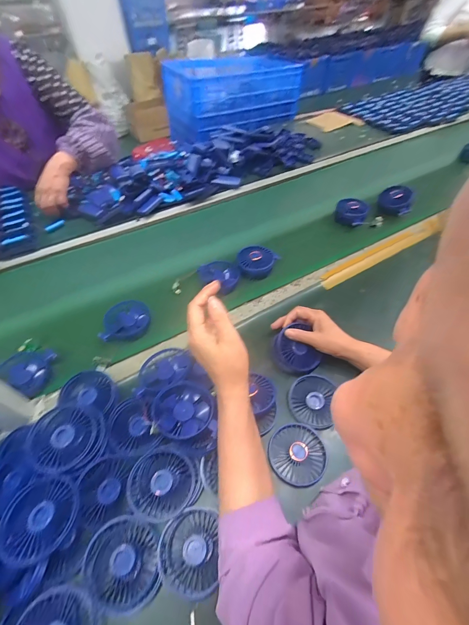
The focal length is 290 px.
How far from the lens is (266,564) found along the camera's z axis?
30.5 centimetres

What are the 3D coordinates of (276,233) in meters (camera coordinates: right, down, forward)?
(0.136, -0.253, 0.933)

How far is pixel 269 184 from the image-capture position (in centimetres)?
94.3

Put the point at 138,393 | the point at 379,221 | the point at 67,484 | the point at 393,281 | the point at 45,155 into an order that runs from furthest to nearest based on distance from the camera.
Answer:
the point at 45,155 → the point at 379,221 → the point at 393,281 → the point at 138,393 → the point at 67,484

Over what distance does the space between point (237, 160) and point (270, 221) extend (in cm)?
26.9

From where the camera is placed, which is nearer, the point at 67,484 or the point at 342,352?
the point at 67,484

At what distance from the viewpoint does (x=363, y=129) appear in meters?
1.209

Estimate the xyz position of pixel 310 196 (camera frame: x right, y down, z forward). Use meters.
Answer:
(0.264, -0.405, 1.011)

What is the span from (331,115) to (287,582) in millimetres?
1602

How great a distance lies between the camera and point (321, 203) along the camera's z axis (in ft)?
3.346

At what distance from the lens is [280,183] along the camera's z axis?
95.7 centimetres

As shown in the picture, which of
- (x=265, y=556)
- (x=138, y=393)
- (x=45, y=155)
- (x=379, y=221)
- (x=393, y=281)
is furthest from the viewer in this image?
(x=45, y=155)

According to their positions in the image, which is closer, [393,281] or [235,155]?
[393,281]

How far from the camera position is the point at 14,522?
36.5 cm

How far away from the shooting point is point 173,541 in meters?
0.362

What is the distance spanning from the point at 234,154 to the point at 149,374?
2.745ft

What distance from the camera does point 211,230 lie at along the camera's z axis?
86.6 centimetres

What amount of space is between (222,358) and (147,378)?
8.08 inches

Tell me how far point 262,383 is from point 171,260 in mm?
478

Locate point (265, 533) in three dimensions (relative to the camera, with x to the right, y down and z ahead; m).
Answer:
(0.035, 0.253, 0.331)

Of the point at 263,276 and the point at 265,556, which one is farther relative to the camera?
the point at 263,276

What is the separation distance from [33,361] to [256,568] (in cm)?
49.7

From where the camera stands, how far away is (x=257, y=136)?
40.09 inches
